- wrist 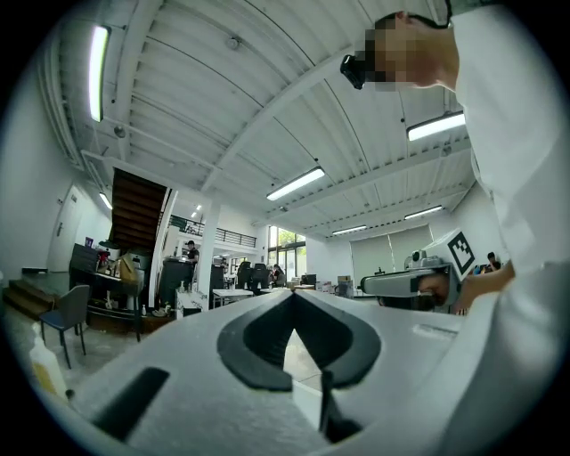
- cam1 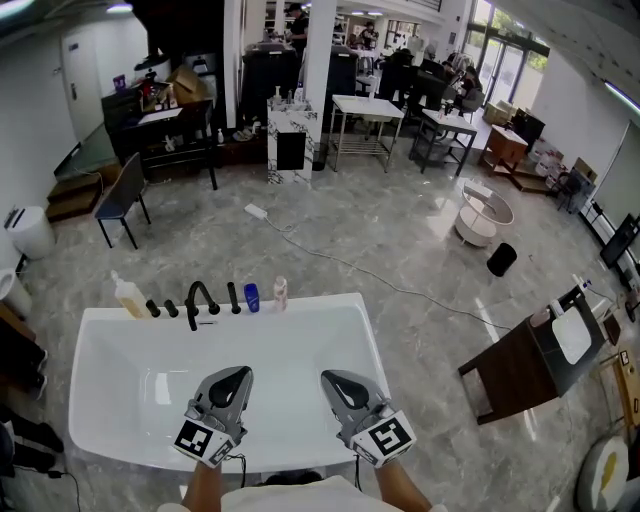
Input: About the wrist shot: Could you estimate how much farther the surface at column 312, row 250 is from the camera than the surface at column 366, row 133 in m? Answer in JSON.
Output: {"estimate_m": 4.87}
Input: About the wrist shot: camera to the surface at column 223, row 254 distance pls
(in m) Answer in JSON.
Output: {"estimate_m": 6.02}
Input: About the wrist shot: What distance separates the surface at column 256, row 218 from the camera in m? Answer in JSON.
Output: {"estimate_m": 3.72}
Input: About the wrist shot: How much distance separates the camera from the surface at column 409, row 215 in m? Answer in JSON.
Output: {"estimate_m": 3.13}
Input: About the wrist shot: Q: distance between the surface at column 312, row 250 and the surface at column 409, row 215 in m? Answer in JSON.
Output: {"estimate_m": 4.28}
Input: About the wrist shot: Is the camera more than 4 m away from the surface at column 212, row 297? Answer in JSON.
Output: {"estimate": false}
